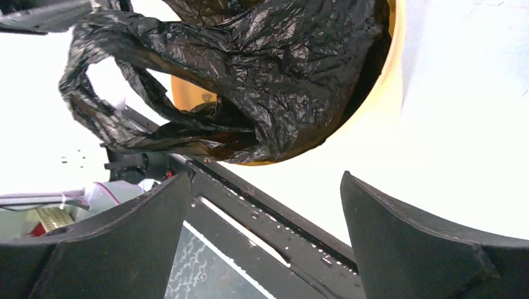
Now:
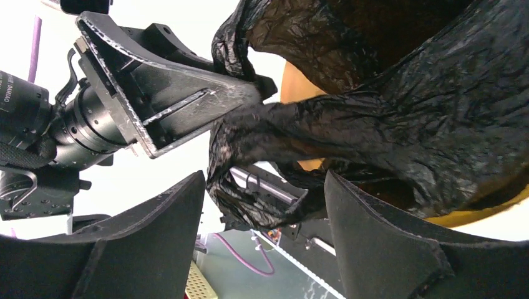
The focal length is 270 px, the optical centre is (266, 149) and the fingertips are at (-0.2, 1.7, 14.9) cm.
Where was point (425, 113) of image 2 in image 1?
[262, 59]
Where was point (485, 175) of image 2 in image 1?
[303, 123]
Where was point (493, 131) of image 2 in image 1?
[308, 87]
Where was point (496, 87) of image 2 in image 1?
[310, 51]
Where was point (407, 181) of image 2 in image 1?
[252, 121]
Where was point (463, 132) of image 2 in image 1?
[289, 83]
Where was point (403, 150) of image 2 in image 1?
[249, 90]
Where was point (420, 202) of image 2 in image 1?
[259, 140]
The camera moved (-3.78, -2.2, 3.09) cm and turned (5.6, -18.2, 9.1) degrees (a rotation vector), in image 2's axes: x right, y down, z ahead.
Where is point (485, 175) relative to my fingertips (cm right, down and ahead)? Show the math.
Same point in image 1: (303, 123)
Lens distortion: small
Without the rotation = (303, 123) rotated by (-5.6, 18.2, -9.1) degrees = (394, 135)
Disparity in x = 394 - 485 = -91 px
Pixels from centre = 394 - 266 = 128 px
Depth = (focal length * move right - pixels from centre * move ahead) / disparity = (270 * (-3.78) - 128 * 3.09) / (-91) = (-1020.6 - 395.52) / (-91) = -1416.12 / (-91) = 15.6 cm
Right of the camera = (x - centre x) * depth / focal length = (485 - 266) * 15.6 / 270 = 12.7 cm
Down from the camera = (y - centre y) * depth / focal length = (175 - 149) * 15.6 / 270 = 1.5 cm
Offset = (right, down, depth) - fingertips = (12.7, 1.5, 15.6) - (-0.2, 1.7, 14.9) = (12.9, -0.2, 0.7) cm
Is that point where the fingertips would close? no
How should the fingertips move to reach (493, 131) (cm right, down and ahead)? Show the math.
Same point in image 1: (308, 87)
Lens distortion: small
Without the rotation = (308, 87) rotated by (-5.6, 18.2, -9.1) degrees = (392, 96)
Disparity in x = 392 - 493 = -101 px
Pixels from centre = 392 - 266 = 126 px
Depth = (focal length * move right - pixels from centre * move ahead) / disparity = (270 * (-3.78) - 126 * 3.09) / (-101) = (-1020.6 - 389.34) / (-101) = -1409.94 / (-101) = 14.0 cm
Right of the camera = (x - centre x) * depth / focal length = (493 - 266) * 14.0 / 270 = 11.8 cm
Down from the camera = (y - centre y) * depth / focal length = (131 - 149) * 14.0 / 270 = -0.9 cm
Offset = (right, down, depth) - fingertips = (11.8, -0.9, 14.0) - (-0.2, 1.7, 14.9) = (12.0, -2.6, -0.9) cm
Is that point where the fingertips would close? no
